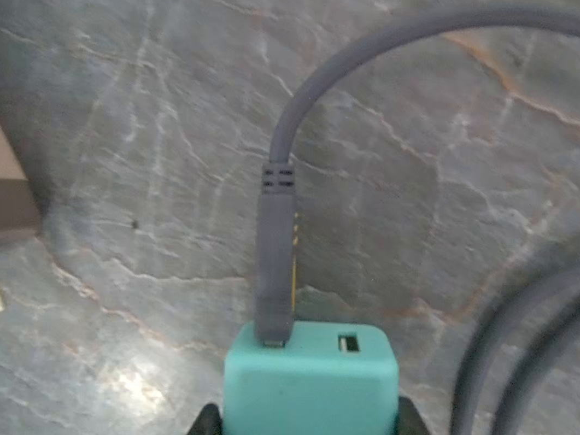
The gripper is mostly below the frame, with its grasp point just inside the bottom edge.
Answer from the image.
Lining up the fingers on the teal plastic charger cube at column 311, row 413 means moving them 0.2 centimetres to the right and 1.7 centimetres up.
